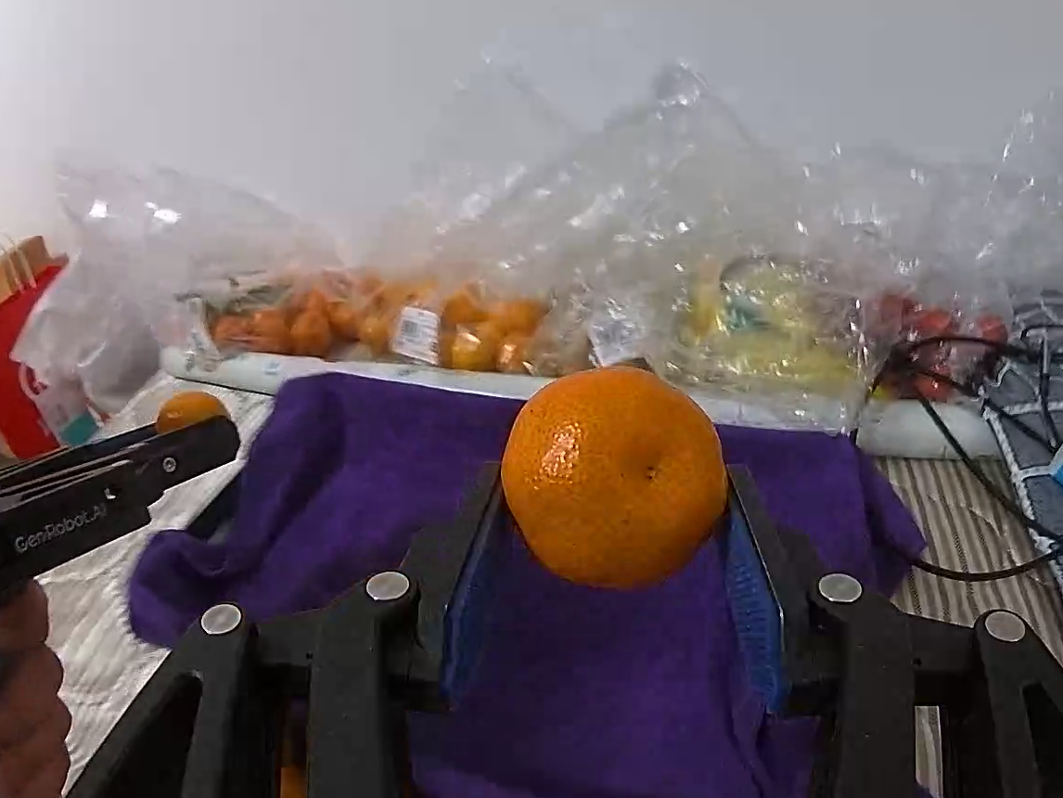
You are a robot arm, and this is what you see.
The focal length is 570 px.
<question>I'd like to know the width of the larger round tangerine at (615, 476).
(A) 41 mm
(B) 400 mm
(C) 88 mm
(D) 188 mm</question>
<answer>A</answer>
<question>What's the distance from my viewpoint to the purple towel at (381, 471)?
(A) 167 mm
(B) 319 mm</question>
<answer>B</answer>
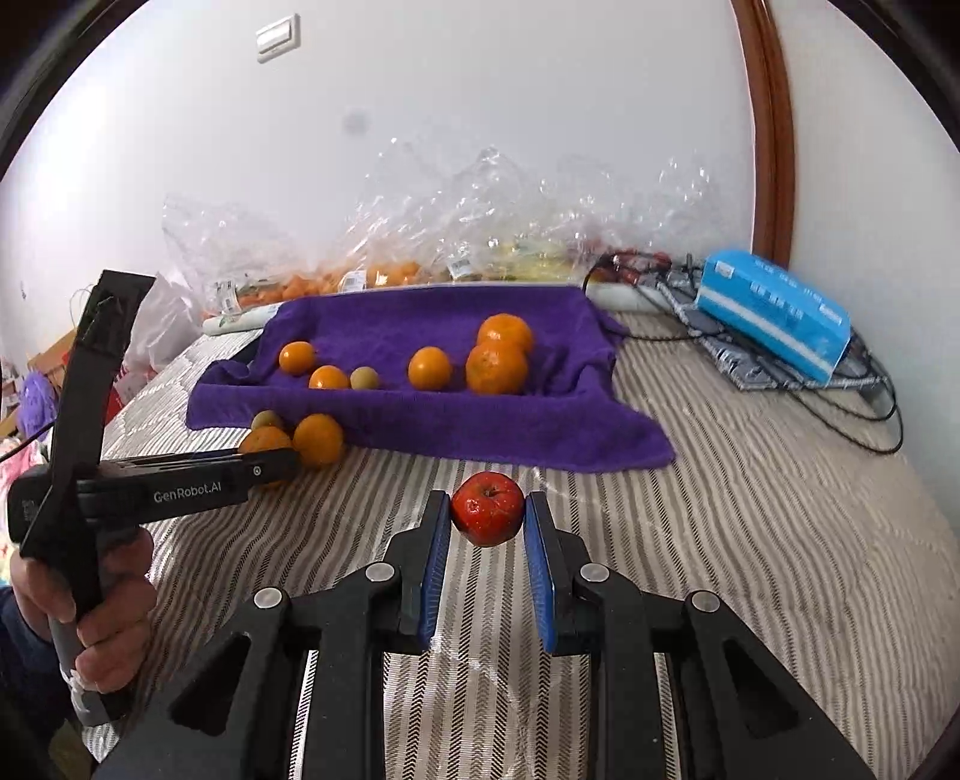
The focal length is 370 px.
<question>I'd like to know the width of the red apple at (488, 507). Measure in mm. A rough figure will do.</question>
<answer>24 mm</answer>
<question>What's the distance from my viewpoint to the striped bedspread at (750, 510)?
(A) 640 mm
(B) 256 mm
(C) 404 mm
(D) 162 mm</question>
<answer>D</answer>
